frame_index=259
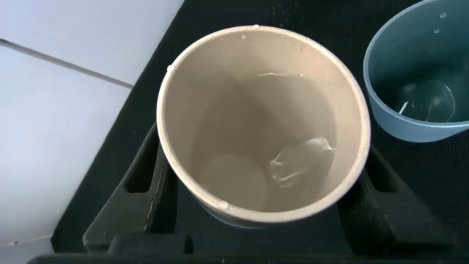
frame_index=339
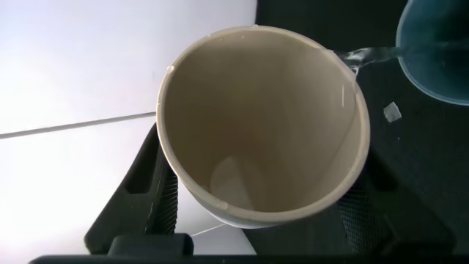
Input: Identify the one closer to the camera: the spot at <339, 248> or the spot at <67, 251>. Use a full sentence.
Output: In the comparison between the spot at <339, 248> and the spot at <67, 251>, the closer to the camera is the spot at <339, 248>.
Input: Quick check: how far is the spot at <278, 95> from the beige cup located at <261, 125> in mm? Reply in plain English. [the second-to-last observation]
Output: Straight-line distance, the spot at <278, 95> to the beige cup located at <261, 125>: 23 mm.
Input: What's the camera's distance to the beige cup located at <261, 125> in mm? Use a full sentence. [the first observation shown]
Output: The beige cup located at <261, 125> lies at roughly 137 mm from the camera.
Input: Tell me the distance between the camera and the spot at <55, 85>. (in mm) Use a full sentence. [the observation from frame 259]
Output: From the lens, the spot at <55, 85> is about 334 mm away.
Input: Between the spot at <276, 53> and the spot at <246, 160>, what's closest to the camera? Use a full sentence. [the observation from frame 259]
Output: The nearer to the camera, of the spot at <276, 53> and the spot at <246, 160>, is the spot at <276, 53>.
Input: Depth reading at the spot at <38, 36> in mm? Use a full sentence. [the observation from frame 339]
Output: The distance between the lens and the spot at <38, 36> is 312 mm.
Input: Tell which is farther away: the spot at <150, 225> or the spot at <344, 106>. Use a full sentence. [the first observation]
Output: Of the pair the spot at <150, 225> and the spot at <344, 106>, the one farther out is the spot at <344, 106>.
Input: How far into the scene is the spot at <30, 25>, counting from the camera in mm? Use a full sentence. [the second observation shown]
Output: The spot at <30, 25> sits 304 mm from the camera.
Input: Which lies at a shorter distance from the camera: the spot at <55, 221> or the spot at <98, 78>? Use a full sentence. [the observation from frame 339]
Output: Between the spot at <98, 78> and the spot at <55, 221>, the nearer to the camera turns out to be the spot at <98, 78>.
